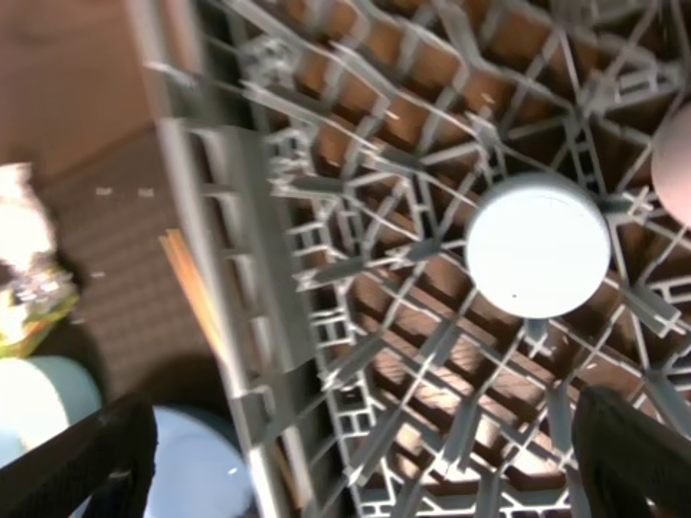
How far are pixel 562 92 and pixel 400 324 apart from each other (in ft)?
0.580

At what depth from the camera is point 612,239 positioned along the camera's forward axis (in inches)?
10.13

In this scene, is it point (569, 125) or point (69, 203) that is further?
point (69, 203)

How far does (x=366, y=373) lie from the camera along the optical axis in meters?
0.324

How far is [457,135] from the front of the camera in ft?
0.952

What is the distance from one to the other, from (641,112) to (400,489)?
28.2 centimetres

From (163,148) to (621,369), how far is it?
14.43 inches

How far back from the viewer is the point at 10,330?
15.82 inches

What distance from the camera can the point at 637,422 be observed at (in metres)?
0.077

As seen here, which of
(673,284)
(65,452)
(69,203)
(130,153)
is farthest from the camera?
(69,203)

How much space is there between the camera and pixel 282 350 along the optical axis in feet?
0.977

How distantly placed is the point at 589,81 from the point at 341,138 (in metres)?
0.157

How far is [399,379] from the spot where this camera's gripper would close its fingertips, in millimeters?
240

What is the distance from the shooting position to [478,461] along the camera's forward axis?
12.17 inches

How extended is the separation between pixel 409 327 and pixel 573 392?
0.111m

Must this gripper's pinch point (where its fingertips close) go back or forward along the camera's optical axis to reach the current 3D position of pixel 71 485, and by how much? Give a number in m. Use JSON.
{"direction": "back", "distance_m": 0.022}

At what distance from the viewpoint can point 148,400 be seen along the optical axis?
1.356ft

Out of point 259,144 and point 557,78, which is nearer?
point 557,78

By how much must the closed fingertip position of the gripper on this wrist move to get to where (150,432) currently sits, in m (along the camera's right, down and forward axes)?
(-0.045, 0.001, 0.003)

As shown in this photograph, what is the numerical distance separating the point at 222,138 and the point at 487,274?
187 mm

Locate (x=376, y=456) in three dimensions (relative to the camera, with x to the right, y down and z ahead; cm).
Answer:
(1.8, 11.2, 26.4)

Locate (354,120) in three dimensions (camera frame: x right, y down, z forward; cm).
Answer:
(0.7, -9.6, 32.3)

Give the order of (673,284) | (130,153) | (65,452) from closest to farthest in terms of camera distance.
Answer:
(65,452), (673,284), (130,153)

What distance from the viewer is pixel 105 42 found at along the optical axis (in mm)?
400

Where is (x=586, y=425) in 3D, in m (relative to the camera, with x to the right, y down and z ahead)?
(0.049, 0.034, 0.092)

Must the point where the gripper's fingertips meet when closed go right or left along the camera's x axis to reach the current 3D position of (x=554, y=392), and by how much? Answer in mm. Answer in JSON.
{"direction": "right", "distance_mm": 118}

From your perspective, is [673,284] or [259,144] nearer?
[673,284]
